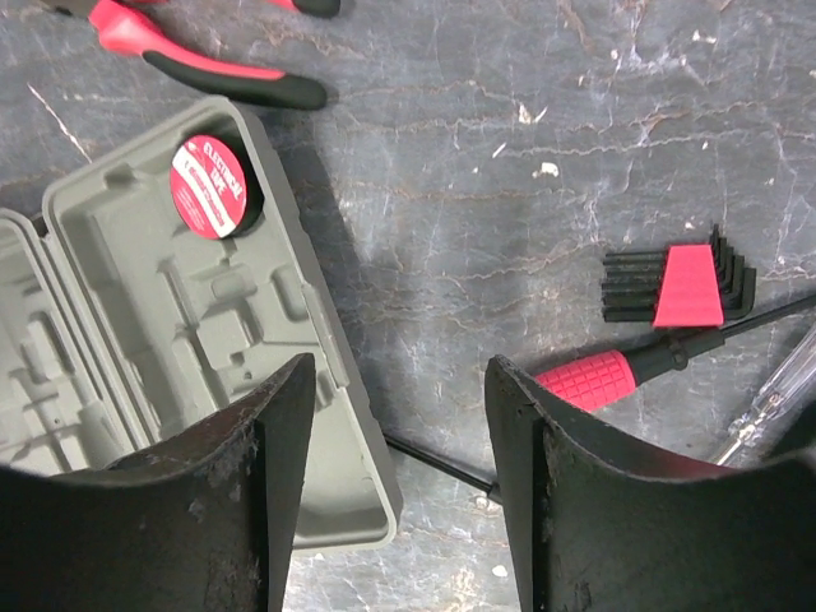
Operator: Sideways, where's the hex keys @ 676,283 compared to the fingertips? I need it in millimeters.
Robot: right by 118
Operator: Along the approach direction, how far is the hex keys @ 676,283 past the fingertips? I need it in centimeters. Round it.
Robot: 6
